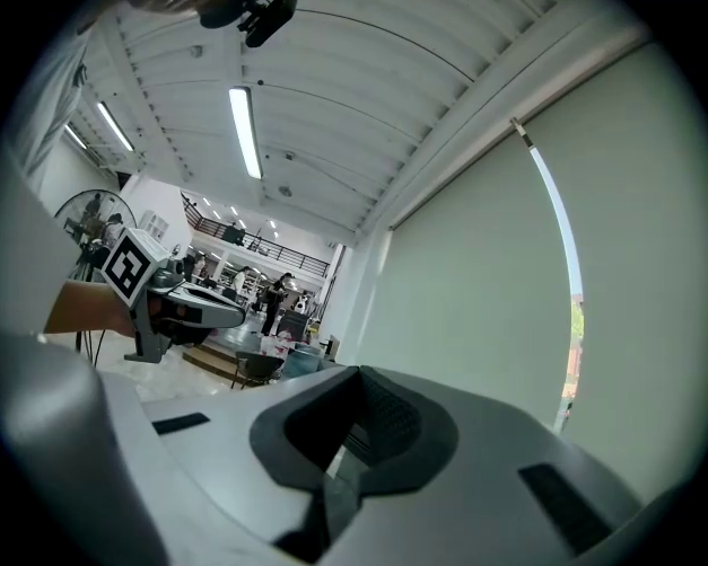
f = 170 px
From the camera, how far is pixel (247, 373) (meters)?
1.510 m.
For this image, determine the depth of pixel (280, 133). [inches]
58.4 in or so.
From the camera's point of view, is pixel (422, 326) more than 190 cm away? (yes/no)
No
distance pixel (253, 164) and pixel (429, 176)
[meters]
Around 1.912 m.
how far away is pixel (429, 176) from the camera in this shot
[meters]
Close to 1.345 m.
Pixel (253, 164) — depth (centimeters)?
That's 158.2 cm.
